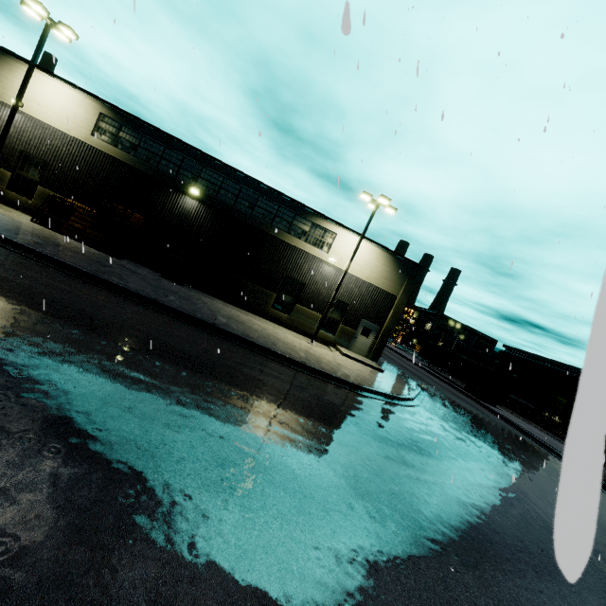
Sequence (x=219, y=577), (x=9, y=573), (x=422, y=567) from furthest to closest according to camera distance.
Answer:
(x=422, y=567) → (x=219, y=577) → (x=9, y=573)

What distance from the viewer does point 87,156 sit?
18.1 metres

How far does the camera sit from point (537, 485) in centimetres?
1223

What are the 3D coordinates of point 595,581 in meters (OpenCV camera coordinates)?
(6.61, 6.31, 6.86)

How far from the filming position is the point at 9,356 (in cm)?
505

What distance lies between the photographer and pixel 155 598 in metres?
2.75

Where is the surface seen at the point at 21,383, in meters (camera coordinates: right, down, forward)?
(-4.26, 1.21, 4.58)

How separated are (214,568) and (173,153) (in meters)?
21.0

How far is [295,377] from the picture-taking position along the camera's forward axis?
37.2 feet

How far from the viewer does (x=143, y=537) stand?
3.22 meters

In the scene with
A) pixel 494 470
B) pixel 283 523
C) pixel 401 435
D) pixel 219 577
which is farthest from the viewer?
pixel 494 470

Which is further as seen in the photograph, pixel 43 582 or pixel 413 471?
pixel 413 471

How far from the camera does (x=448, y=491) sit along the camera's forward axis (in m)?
7.88

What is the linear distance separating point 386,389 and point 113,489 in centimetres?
1393

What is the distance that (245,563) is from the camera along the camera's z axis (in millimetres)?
3463

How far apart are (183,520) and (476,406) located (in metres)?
31.2

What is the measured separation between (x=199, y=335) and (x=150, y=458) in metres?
6.70

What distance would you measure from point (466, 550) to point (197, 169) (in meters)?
21.2

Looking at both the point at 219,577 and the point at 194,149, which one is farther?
the point at 194,149

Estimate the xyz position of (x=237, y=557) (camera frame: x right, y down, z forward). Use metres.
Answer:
(-0.76, 2.93, 3.49)

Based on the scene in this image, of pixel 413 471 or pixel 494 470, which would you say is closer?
pixel 413 471

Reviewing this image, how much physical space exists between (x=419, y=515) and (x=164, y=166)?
21.2 meters

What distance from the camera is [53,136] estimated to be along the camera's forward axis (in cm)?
1778
